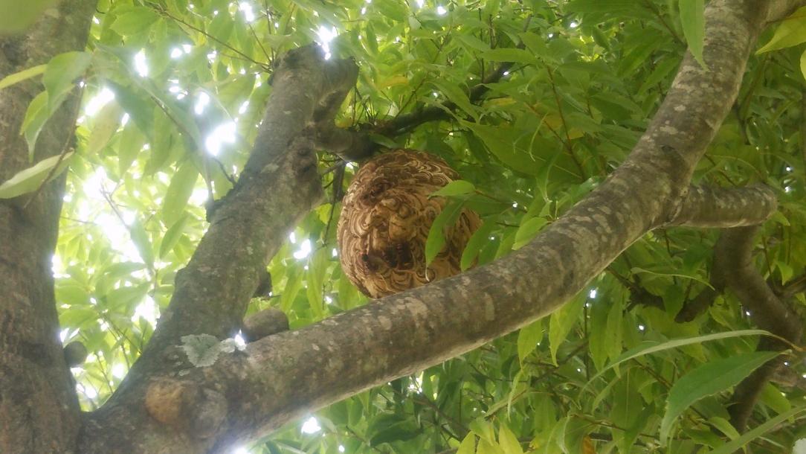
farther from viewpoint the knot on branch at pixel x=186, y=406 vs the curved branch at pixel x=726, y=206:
the curved branch
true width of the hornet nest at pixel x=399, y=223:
22 centimetres
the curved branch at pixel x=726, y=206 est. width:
5 centimetres
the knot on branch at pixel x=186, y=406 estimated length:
8 centimetres
